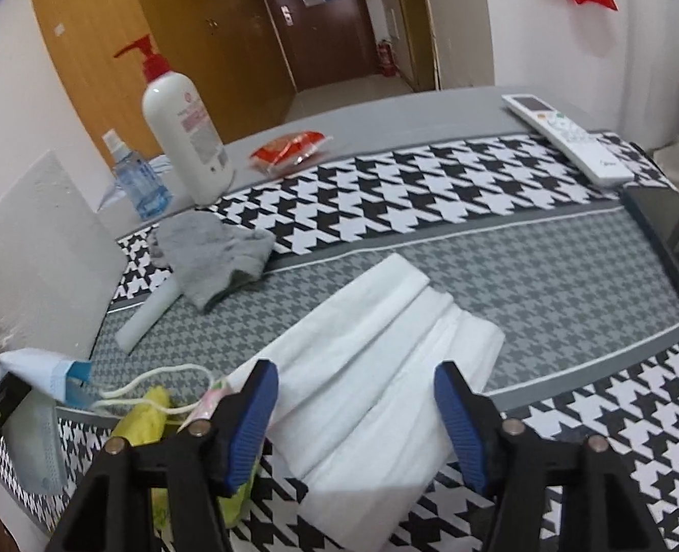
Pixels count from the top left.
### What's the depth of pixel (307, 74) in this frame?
3099 mm

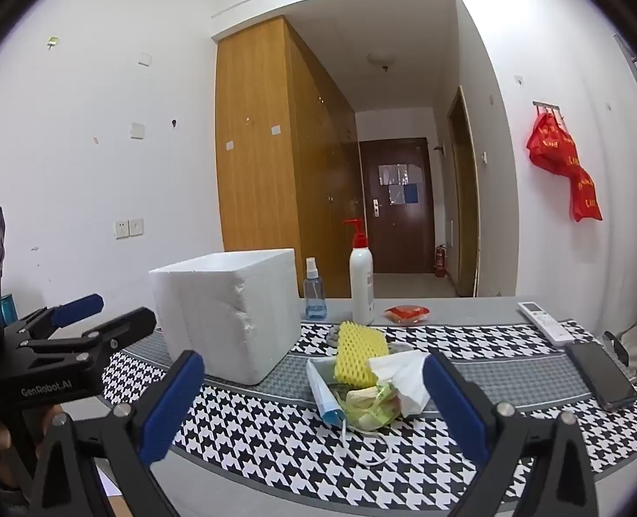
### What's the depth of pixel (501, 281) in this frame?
1380 mm

